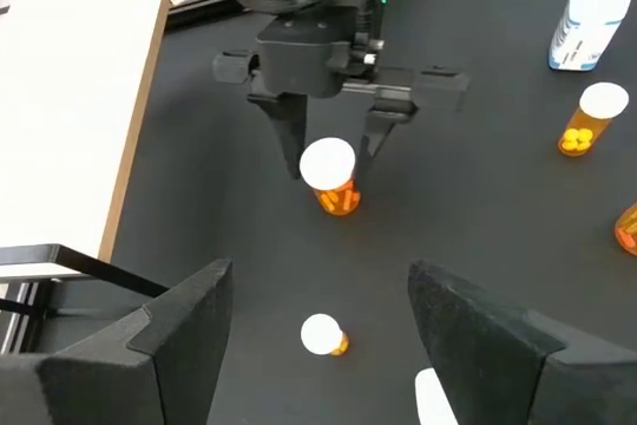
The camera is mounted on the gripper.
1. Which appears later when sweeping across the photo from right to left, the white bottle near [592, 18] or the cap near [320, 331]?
the cap
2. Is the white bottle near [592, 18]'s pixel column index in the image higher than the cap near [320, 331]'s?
yes
